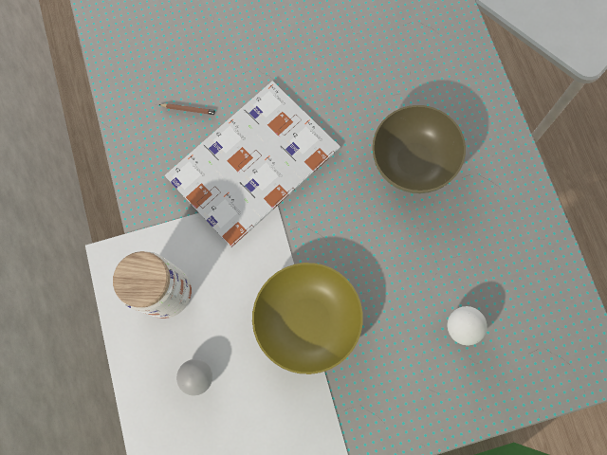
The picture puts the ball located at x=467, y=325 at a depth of 90 cm.
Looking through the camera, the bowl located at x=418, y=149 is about 102 cm away.
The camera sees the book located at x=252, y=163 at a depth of 102 cm.
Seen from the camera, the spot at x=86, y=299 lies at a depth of 179 cm.
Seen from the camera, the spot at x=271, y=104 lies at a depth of 104 cm.
